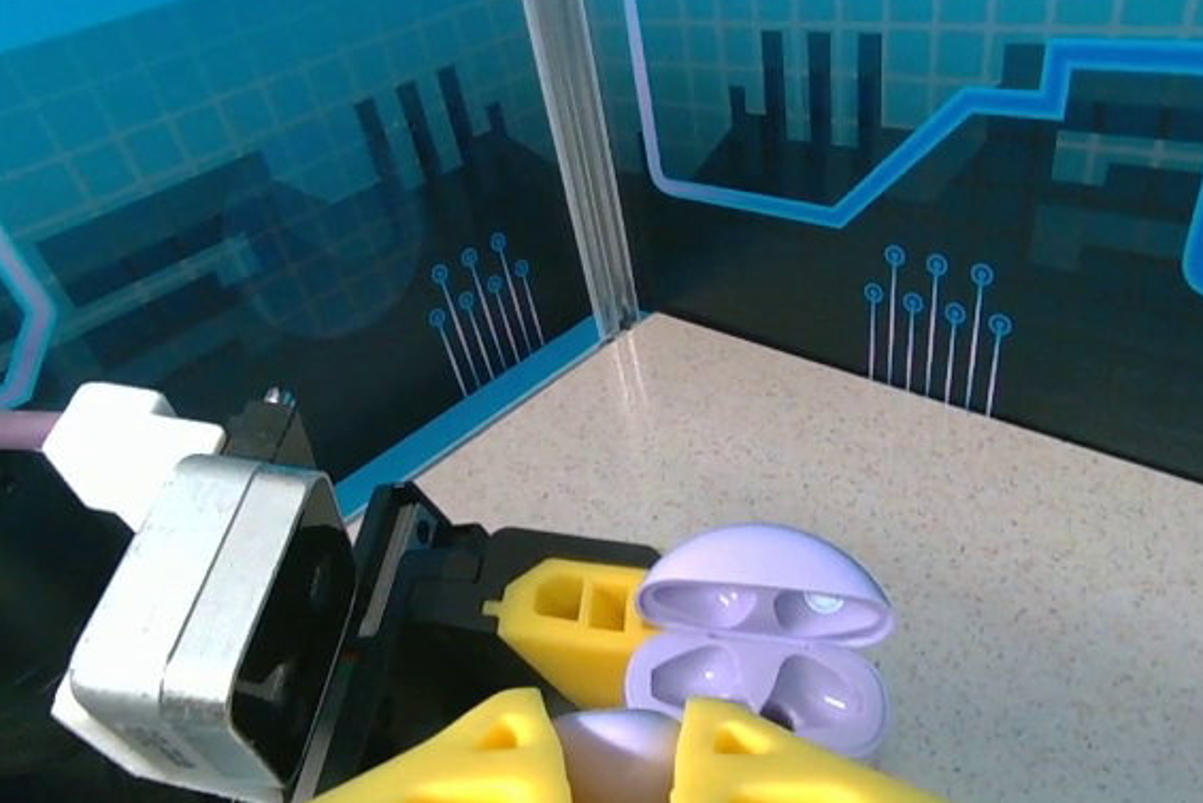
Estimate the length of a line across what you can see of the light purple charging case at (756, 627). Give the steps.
Real size ≈ 4.2 cm
Edge pixels: (638, 600), (853, 650)
Size in pixels = √((853 − 638)² + (650 − 600)²) = 221 px
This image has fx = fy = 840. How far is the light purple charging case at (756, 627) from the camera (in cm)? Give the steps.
Distance = focal length × real size ÷ size in pixels = 840 × 4.2 ÷ 221 = 16.0 cm
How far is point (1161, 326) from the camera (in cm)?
56.3
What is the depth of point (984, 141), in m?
0.58
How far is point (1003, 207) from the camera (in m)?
0.60
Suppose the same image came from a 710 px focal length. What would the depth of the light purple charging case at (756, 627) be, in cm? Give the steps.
Distance = focal length × real size ÷ size in pixels = 710 × 4.2 ÷ 221 = 13.5 cm
